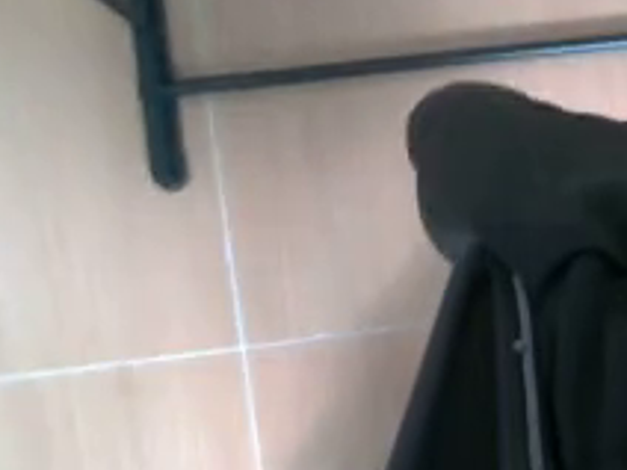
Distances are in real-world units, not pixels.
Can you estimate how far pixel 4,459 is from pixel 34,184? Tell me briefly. About 0.35 m.
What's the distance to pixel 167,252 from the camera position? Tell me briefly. I'd say 1.28 m.
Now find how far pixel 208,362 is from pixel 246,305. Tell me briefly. I'd say 0.09 m.
